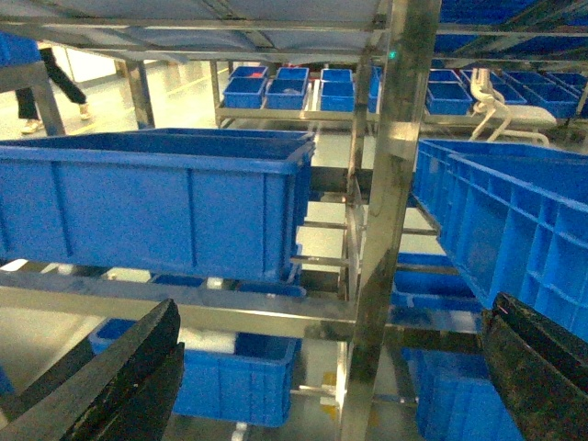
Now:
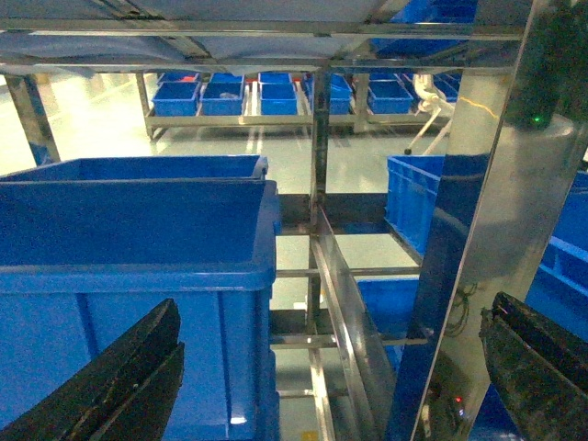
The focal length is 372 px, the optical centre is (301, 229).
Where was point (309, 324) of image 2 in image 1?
[340, 286]
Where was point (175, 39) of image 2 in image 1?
[250, 33]
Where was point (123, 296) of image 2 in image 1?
[210, 176]
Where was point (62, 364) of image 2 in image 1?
[172, 217]
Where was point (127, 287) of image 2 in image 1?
[213, 167]
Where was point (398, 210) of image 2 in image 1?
[421, 184]
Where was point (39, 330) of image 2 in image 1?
[162, 193]
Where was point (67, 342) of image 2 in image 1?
[176, 202]
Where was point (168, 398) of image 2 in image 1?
on the gripper
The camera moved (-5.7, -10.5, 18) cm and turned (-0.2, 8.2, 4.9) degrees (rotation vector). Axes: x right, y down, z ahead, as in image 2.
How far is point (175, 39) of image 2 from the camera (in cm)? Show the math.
In image 1: (250, 33)
Lens distortion: small
With the camera's turn undone = (250, 33) rotated by (0.2, -8.2, -4.9) degrees = (177, 32)
Disparity in y = 32 − 39 = -7 px, too small to triangulate
Depth by eye ≈ 40.1 cm
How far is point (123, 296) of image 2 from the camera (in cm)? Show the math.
In image 1: (210, 176)
Lens distortion: small
With the camera's turn undone = (210, 176) rotated by (0.2, -8.2, -4.9) degrees = (147, 183)
Disparity in y = 183 − 296 = -113 px
Pixels from centre = 183 − 229 = -46 px
Depth = (focal length × move down − pixels from centre × move ahead) ÷ disparity = (372 × (-10.5) − (-46) × 18) ÷ (-113) = (-3906 − (-828)) ÷ (-113) = -3078 ÷ (-113) = 27.2 cm
